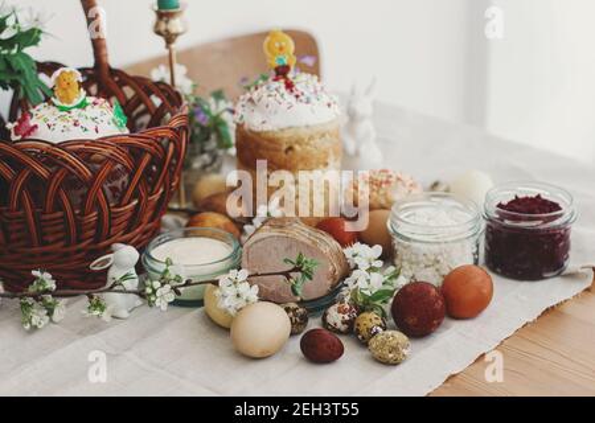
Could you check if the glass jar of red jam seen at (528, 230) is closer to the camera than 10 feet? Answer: Yes.
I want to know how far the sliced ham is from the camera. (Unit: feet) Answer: 4.3
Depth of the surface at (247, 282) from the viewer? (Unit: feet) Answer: 4.4
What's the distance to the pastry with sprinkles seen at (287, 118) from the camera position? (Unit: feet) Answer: 4.8
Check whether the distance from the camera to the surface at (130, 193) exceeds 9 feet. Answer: No.
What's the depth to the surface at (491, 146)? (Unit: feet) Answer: 5.6
